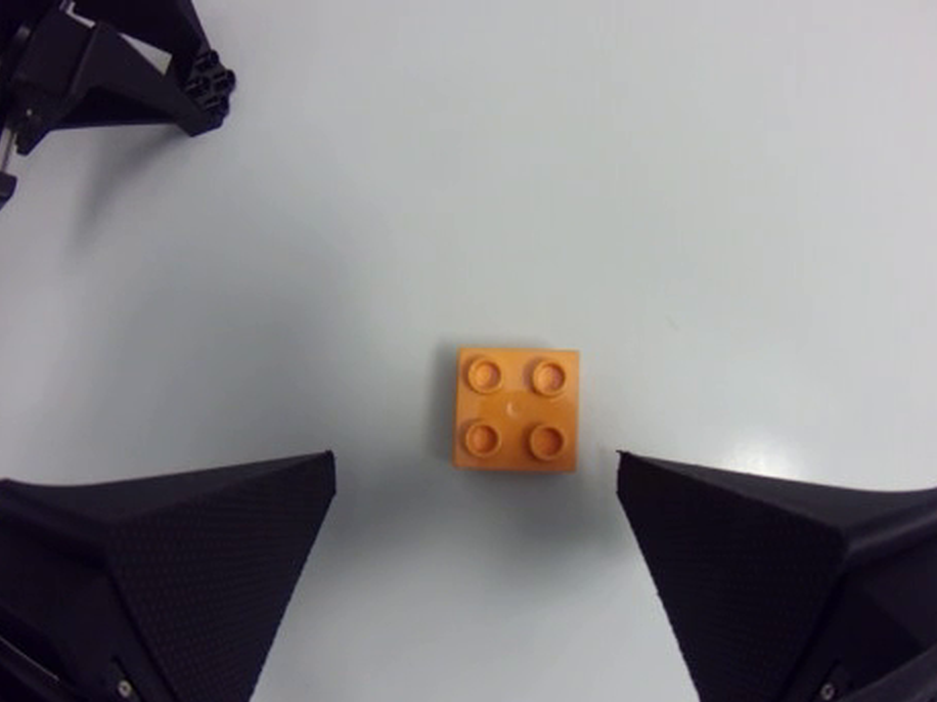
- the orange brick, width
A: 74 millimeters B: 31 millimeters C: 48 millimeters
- B
